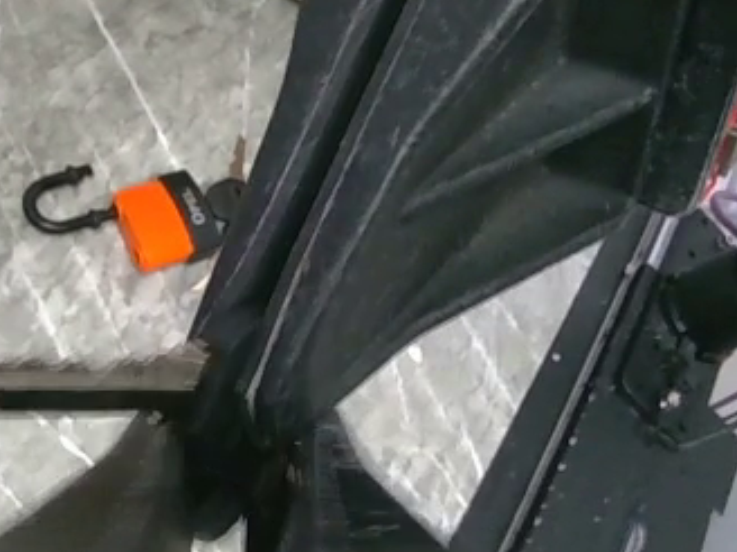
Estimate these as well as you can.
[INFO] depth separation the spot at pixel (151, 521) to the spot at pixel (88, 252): 32.4 cm
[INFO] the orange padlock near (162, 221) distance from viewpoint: 42.5 cm
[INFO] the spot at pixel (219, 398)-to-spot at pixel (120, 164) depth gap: 33.2 cm
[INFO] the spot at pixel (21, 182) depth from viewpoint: 41.5 cm
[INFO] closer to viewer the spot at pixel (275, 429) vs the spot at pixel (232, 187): the spot at pixel (275, 429)
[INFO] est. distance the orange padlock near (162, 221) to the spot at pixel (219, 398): 32.2 cm
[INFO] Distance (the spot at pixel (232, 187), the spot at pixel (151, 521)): 38.5 cm
